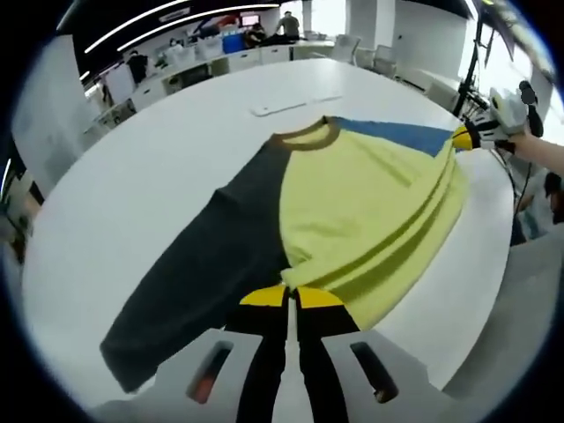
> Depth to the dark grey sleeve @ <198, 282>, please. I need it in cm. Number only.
17.2
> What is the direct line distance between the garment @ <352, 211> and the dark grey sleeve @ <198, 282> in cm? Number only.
19.5
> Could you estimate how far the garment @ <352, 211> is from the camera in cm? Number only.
21.9
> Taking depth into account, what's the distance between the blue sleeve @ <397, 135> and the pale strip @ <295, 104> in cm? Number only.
25.0
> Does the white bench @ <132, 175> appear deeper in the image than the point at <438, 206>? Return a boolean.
True
